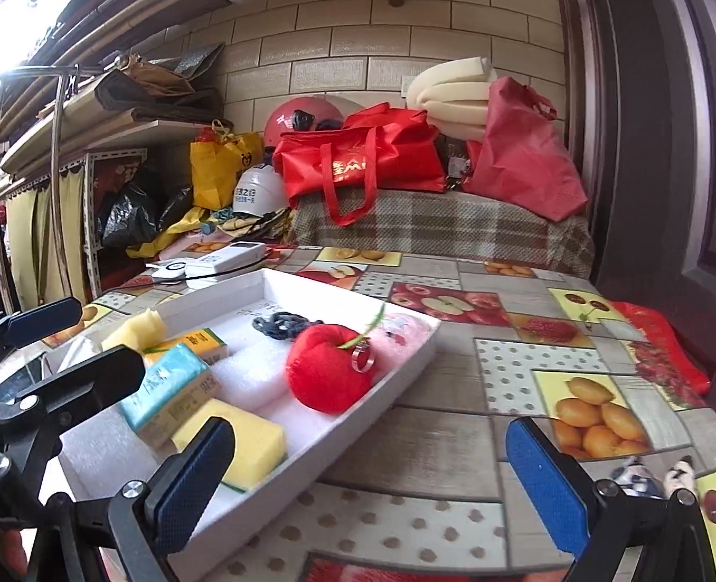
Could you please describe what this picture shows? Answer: A gripper with blue pads reaches over a table with a fruit-patterned cover, where a white tray holds assorted small items, with bags and helmets in the background.
The tray @ [352, 434] to the surface at [278, 443], how far? Answer: 5.1cm
Guess how far the surface at [300, 432] is from the lens. Answer: 20.7cm
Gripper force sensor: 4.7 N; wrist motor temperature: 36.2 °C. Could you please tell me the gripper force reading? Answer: 4.7 N.
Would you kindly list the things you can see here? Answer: I can see a white tray, a red plush item, a yellow sponge, small cartons, a patterned tablecloth, helmets and several bags.
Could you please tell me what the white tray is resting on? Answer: A table with a fruit-patterned cover.
